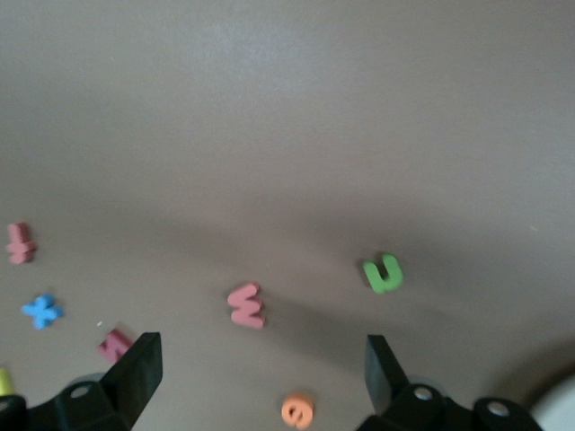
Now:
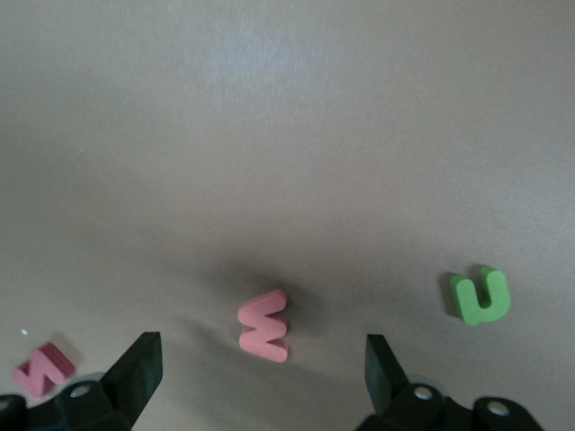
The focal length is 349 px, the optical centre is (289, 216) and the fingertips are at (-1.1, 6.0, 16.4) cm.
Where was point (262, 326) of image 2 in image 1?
[244, 306]
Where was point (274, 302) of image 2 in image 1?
[249, 289]
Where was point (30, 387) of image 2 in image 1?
[108, 358]
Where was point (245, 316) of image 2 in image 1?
[232, 300]
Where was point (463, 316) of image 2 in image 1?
[372, 287]
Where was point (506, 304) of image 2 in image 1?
[399, 277]
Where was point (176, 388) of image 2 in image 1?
[196, 351]
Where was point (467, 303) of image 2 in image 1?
[374, 279]
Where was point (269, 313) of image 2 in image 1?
[248, 297]
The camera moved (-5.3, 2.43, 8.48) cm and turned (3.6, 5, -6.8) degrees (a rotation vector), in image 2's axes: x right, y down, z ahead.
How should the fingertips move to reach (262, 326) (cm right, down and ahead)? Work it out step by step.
Match in image 1: (244, 306)
Lens distortion: small
With the camera's turn undone = (244, 306) rotated by (-3.6, -5, 6.8) degrees = (199, 323)
Shift in x = 199 − 262 = -63 px
Pixels from centre = 199 − 289 = -90 px
Depth = (focal length × move right − pixels from centre × move ahead) / shift = (349 × (-5.3) − (-90) × 8.48) / (-63) = (-1849.7 − (-763.2)) / (-63) = -1086.5 / (-63) = 17.2 cm
Right of the camera = (x − centre x) × depth / focal length = (262 − 289) × 17.2 / 349 = -1.3 cm
Down from the camera = (y − centre y) × depth / focal length = (326 − 216) × 17.2 / 349 = 5.4 cm
From the fingertips = (right, down, depth) − fingertips = (-1.3, 5.4, 17.2) − (-1.1, 6.0, 16.4) = (-0.2, -0.6, 0.8) cm
Between the fingers? maybe
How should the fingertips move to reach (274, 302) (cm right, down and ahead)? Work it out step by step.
Match in image 1: (249, 289)
Lens distortion: small
With the camera's turn undone = (249, 289) rotated by (-3.6, -5, 6.8) degrees = (207, 306)
Shift in x = 207 − 274 = -67 px
Pixels from centre = 207 − 289 = -82 px
Depth = (focal length × move right − pixels from centre × move ahead) / shift = (349 × (-5.3) − (-82) × 8.48) / (-67) = (-1849.7 − (-695.36)) / (-67) = -1154.34 / (-67) = 17.2 cm
Right of the camera = (x − centre x) × depth / focal length = (274 − 289) × 17.2 / 349 = -0.7 cm
Down from the camera = (y − centre y) × depth / focal length = (302 − 216) × 17.2 / 349 = 4.2 cm
From the fingertips = (right, down, depth) − fingertips = (-0.7, 4.2, 17.2) − (-1.1, 6.0, 16.4) = (0.4, -1.8, 0.8) cm
Between the fingers? maybe
